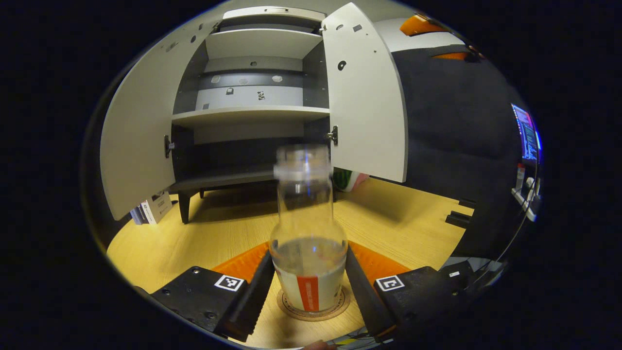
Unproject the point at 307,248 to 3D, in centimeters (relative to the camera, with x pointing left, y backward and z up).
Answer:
(0.2, -9.3, -5.3)

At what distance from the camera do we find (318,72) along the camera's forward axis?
46.1cm

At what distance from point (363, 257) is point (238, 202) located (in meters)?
0.501

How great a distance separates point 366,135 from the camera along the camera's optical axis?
0.316 m

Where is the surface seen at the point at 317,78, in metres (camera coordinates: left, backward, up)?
(-0.025, -0.479, 0.430)

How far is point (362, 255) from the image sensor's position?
0.108 metres

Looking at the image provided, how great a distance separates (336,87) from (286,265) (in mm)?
473

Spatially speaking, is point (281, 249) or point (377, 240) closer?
point (281, 249)

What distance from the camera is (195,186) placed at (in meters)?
0.309

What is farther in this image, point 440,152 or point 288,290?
point 440,152

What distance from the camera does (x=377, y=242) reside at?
0.271m

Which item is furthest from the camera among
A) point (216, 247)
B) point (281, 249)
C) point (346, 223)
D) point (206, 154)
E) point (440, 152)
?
point (440, 152)

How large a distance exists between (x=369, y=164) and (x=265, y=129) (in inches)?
17.72

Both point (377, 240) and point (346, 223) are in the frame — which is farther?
point (346, 223)

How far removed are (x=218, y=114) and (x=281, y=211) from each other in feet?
1.225

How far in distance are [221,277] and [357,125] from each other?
1.246 ft

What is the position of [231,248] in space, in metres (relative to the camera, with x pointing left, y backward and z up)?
(0.163, -0.260, -0.166)

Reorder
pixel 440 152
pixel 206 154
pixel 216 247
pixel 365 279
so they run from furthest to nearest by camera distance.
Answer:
1. pixel 440 152
2. pixel 206 154
3. pixel 216 247
4. pixel 365 279

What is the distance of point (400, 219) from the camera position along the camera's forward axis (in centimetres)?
35.0

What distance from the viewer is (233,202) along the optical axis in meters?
0.496

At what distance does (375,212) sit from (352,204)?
8.4cm

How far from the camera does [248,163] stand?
59.5cm

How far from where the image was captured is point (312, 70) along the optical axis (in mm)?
502
